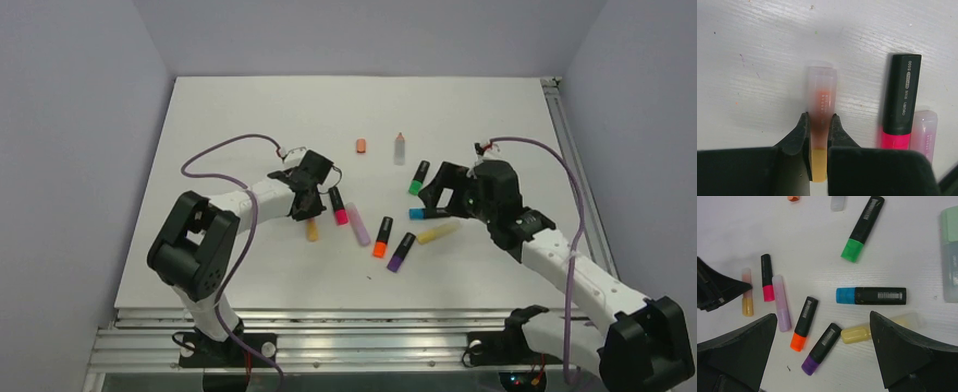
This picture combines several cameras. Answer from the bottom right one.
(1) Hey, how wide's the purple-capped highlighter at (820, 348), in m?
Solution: approximately 0.025 meters
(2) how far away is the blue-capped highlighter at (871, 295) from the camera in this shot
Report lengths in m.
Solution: approximately 0.238 meters
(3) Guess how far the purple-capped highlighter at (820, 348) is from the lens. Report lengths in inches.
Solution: approximately 10.9 inches
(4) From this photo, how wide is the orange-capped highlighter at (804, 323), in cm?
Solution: approximately 2.5 centimeters
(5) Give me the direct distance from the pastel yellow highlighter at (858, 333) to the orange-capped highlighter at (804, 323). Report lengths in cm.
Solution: approximately 10.4 centimeters
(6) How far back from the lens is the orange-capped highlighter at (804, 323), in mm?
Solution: approximately 296 millimeters
